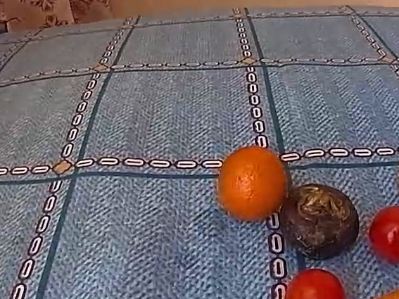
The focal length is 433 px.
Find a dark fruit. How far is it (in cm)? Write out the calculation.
Pixel: (318, 219)
Endpoints: (281, 221), (358, 221)
Apparent size = 358 - 281 = 77 px
True size ≈ 3.8 cm
Depth = focal length · true size / apparent size = 433 · 3.8 / 77 = 21.4 cm
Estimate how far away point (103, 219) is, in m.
0.23
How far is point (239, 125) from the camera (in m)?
0.29
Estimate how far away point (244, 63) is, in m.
0.35
